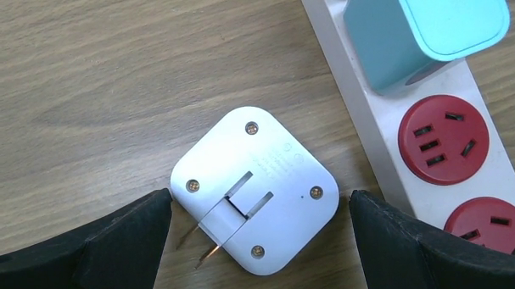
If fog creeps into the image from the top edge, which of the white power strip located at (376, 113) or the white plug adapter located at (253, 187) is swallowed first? the white power strip
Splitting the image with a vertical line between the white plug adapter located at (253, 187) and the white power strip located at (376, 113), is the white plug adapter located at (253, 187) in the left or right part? left
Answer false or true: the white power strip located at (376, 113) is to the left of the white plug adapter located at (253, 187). false
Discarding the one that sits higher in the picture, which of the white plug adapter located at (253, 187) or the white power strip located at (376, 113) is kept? the white plug adapter
